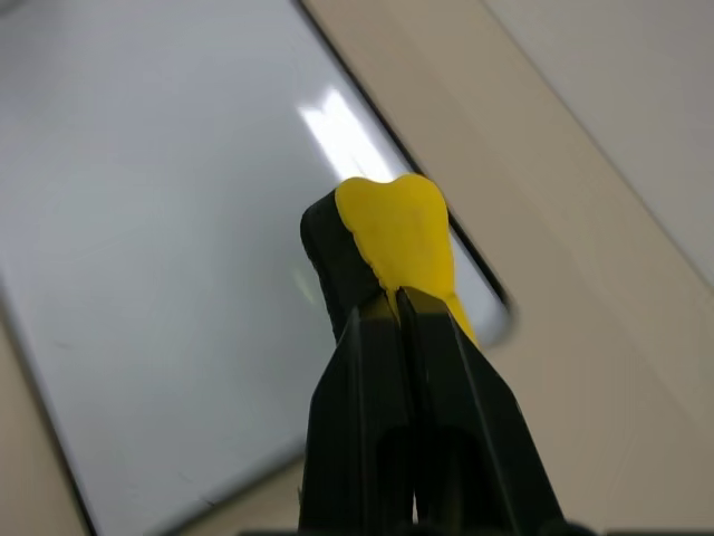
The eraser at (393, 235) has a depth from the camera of 4.2 inches.
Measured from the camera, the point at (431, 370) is 2.7 inches away.
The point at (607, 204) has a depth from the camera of 9.8 inches.
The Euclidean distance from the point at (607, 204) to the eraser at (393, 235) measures 7.8 inches.
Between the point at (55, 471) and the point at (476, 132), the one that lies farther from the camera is the point at (476, 132).
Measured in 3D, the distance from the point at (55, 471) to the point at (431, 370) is 8.4 inches.
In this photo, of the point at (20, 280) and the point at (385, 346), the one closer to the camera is the point at (385, 346).
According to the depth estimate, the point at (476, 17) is 10.4 inches from the camera.
